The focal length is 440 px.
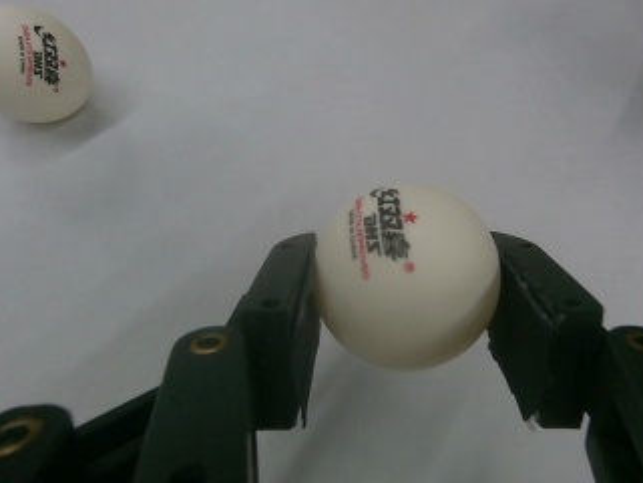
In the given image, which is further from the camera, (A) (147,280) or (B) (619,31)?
(B) (619,31)

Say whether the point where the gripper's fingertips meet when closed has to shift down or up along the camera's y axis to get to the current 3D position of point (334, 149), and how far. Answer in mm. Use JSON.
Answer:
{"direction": "up", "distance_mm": 47}

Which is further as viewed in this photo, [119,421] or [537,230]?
[537,230]

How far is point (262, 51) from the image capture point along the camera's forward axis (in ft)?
0.72

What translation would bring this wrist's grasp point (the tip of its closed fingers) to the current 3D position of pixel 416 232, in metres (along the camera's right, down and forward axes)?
(-0.004, -0.009, -0.043)

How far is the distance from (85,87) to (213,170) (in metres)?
0.06

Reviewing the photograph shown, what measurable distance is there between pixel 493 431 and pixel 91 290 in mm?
136

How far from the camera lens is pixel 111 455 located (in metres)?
0.06

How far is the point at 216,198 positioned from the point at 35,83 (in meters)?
0.07

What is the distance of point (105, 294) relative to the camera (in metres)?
0.15

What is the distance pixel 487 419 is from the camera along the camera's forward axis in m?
0.14

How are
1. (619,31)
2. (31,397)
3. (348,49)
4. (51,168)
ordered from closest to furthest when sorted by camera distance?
(31,397) < (51,168) < (348,49) < (619,31)

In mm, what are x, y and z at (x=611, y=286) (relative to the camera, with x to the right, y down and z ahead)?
(118, 18, 167)

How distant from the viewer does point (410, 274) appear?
0.07 metres

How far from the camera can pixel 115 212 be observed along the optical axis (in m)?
0.16

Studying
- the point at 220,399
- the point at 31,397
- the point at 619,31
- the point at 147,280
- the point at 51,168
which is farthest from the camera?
the point at 619,31

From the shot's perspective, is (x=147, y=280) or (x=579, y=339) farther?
(x=147, y=280)

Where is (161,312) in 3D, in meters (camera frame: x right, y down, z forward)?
(-0.051, 0.023, 0.145)

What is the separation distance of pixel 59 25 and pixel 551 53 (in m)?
0.25

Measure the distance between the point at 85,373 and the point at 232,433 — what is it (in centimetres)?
10.0

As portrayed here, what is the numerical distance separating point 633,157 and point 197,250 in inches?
8.50

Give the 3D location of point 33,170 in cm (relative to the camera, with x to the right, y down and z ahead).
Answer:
(-10.5, -2.6, 16.9)

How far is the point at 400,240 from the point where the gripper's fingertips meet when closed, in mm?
44

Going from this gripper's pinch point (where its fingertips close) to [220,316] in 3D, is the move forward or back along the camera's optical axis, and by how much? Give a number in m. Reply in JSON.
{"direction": "forward", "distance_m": 0.033}

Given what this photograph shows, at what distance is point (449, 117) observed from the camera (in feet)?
0.69

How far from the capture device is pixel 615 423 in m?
0.06

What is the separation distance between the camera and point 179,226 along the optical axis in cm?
16.2
